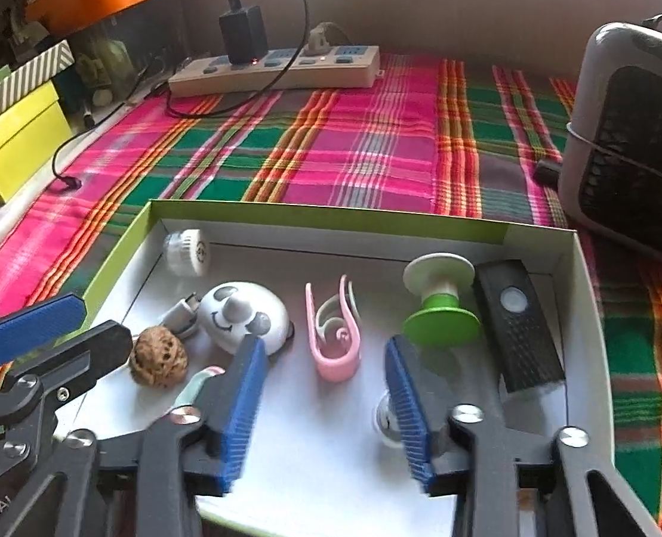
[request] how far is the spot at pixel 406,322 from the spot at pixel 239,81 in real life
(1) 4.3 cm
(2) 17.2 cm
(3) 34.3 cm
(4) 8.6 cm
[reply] 3
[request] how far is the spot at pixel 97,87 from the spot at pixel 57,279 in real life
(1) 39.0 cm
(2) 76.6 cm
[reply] 1
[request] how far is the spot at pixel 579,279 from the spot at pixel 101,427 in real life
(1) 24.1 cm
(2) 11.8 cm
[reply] 1
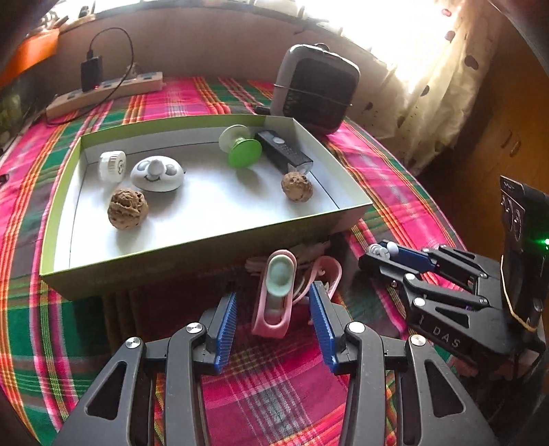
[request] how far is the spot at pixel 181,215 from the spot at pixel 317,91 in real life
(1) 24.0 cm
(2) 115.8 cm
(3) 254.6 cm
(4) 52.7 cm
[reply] 1
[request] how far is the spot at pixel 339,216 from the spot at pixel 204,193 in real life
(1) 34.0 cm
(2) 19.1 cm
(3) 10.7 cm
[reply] 3
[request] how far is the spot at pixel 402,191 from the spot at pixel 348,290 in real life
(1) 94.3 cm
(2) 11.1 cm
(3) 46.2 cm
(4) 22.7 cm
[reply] 4
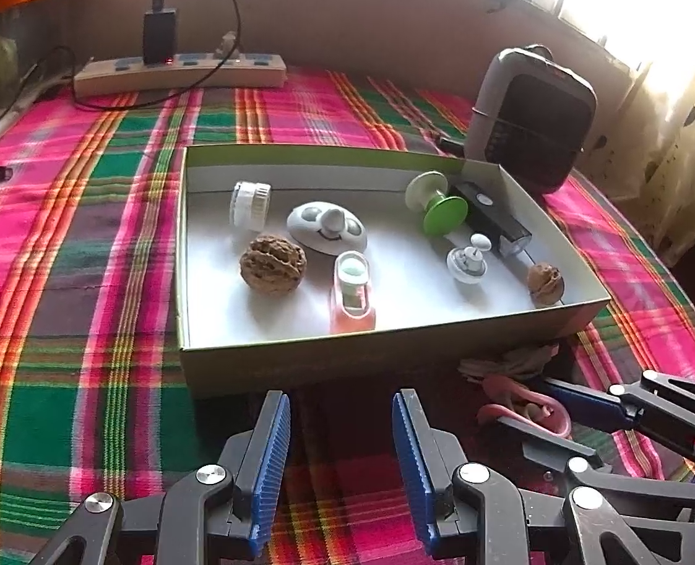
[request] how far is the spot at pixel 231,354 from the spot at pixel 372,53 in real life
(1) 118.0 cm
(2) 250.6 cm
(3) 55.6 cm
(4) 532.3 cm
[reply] 3
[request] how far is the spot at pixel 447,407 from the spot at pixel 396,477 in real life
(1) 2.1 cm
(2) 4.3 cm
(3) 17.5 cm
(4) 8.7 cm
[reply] 2
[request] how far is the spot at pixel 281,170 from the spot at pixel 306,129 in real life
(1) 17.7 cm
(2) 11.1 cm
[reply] 2
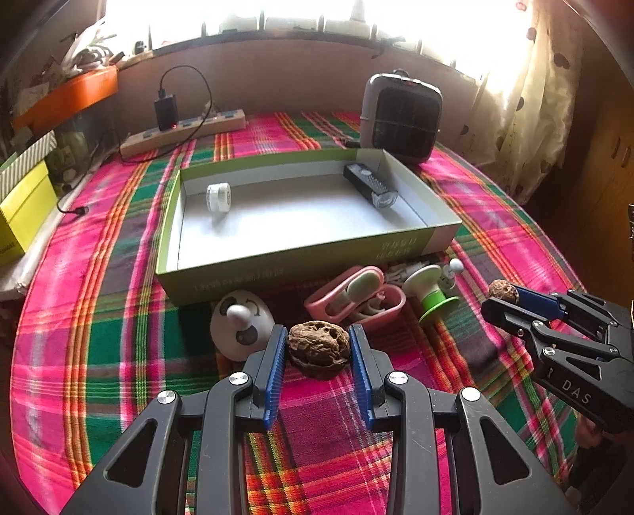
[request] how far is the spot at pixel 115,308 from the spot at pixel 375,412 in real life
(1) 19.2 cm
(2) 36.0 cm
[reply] 1
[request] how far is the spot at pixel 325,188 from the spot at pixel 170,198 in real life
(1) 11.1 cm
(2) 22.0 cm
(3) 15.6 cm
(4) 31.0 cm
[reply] 3
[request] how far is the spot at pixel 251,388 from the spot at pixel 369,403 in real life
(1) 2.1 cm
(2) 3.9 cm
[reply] 2
